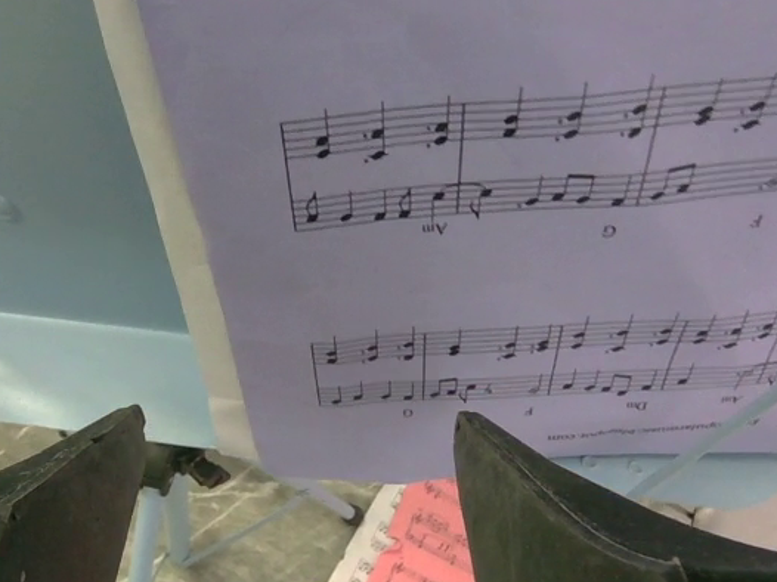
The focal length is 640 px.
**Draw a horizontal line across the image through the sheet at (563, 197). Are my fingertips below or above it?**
Below.

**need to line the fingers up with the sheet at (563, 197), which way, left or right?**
Right.

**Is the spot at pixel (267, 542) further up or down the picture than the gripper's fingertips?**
Down.

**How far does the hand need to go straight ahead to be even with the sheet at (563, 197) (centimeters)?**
1.6 cm.

